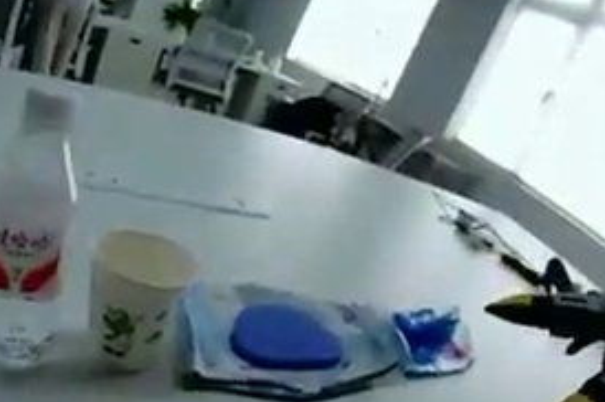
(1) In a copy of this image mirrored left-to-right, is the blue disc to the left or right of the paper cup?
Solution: left
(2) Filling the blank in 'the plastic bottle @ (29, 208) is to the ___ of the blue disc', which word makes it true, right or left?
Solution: left
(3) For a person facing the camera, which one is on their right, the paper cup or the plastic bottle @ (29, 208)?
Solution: the plastic bottle
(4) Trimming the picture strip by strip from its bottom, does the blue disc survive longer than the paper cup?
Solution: no
